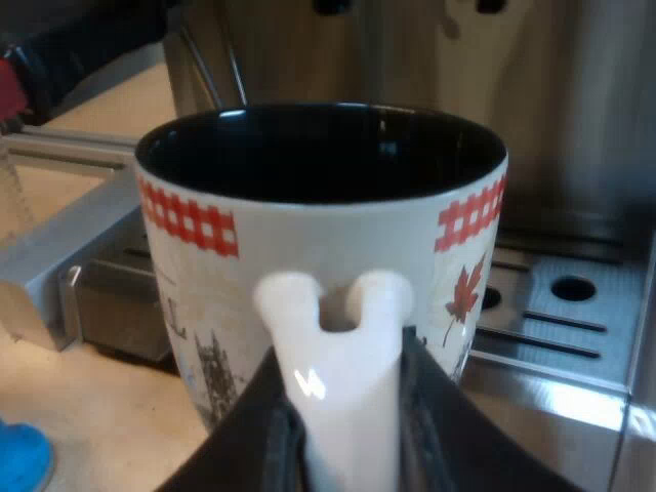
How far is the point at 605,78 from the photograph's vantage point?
298mm

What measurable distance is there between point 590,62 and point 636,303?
0.115 m

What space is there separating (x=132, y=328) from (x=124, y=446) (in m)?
0.062

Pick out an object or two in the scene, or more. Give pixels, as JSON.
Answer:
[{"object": "mug", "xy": [328, 242]}]

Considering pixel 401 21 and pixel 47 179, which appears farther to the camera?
pixel 47 179

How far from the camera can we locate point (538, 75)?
0.311m

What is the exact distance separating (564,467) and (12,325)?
329mm

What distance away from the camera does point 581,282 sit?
0.963 feet

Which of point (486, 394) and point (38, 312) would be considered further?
point (38, 312)

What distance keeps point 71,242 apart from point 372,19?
224 millimetres

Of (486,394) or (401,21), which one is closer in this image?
(486,394)

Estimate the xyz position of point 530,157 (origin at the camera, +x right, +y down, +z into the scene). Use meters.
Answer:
(0.103, -0.053, 0.334)

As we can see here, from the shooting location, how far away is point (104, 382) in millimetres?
373

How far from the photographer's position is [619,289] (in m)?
0.286

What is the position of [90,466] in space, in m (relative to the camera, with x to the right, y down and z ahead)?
(-0.125, 0.107, 0.320)

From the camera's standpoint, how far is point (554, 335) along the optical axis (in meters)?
0.266

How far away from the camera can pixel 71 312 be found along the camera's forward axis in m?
0.370

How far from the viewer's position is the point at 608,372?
24.7cm
